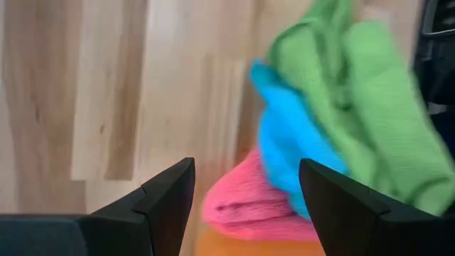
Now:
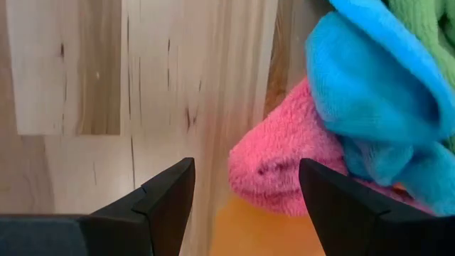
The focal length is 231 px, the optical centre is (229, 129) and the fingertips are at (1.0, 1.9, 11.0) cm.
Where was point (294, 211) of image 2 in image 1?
[247, 236]
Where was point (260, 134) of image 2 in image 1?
[226, 182]
